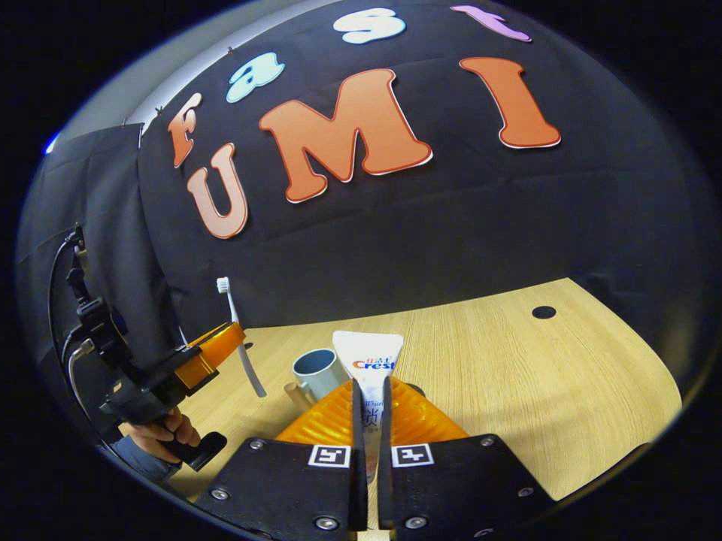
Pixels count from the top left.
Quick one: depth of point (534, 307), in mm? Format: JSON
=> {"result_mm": 413}
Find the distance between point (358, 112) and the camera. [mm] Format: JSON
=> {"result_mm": 409}
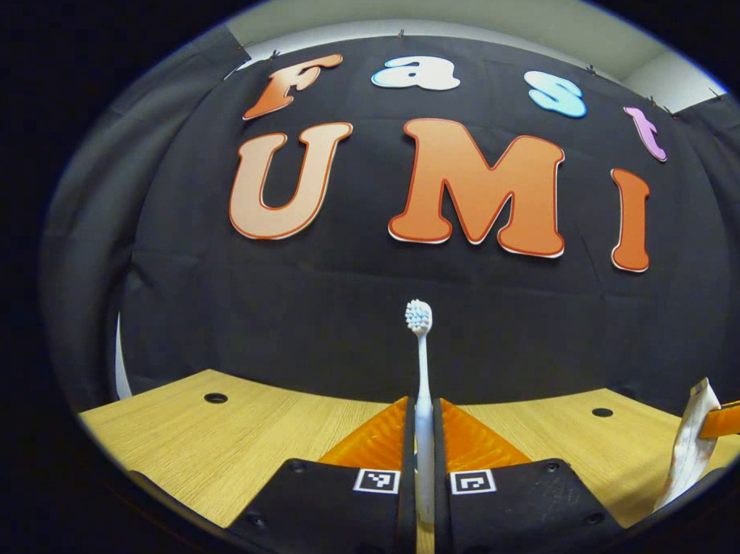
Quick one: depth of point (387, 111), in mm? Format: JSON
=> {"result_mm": 485}
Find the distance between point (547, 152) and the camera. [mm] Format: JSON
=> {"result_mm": 424}
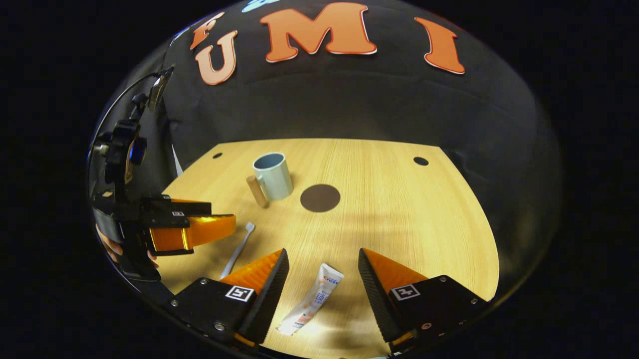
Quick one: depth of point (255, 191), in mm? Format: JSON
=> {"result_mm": 298}
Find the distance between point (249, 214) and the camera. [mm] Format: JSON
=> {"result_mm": 330}
